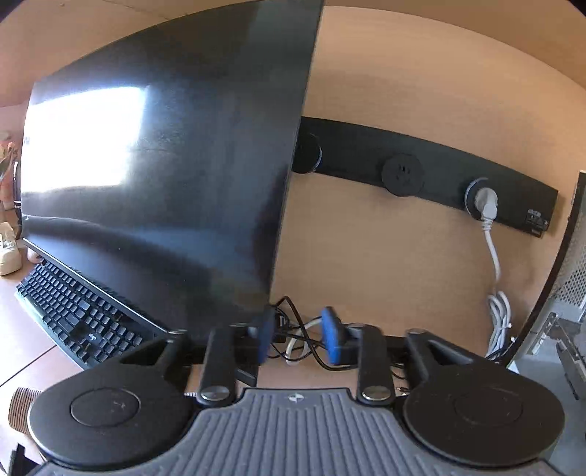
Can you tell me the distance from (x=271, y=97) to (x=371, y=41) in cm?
25.6

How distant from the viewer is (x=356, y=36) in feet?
1.024

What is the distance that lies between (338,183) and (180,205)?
0.236 meters

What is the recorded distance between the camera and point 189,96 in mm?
215

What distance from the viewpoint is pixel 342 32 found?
1.038 feet

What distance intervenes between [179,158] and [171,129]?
34 millimetres

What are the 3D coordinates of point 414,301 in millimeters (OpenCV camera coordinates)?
(189, 89, 425)

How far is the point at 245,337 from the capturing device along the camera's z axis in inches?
3.64

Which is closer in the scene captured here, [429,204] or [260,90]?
[260,90]

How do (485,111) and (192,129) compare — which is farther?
(485,111)

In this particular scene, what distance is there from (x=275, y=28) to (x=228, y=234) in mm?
195

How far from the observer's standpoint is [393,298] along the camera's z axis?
0.433m

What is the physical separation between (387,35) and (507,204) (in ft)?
1.020

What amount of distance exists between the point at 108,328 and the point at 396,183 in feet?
1.635

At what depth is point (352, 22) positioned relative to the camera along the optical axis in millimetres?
305

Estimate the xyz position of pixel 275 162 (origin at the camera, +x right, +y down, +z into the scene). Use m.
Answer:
(-0.022, -0.071, 0.212)

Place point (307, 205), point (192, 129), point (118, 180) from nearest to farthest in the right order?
1. point (192, 129)
2. point (118, 180)
3. point (307, 205)

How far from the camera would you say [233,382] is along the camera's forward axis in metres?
0.061

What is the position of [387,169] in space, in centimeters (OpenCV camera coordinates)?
(11.6, -10.9, 34.7)

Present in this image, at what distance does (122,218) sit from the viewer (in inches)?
11.12

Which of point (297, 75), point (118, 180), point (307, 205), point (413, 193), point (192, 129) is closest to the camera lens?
point (297, 75)

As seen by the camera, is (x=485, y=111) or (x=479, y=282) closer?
(x=485, y=111)

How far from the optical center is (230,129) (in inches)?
8.43
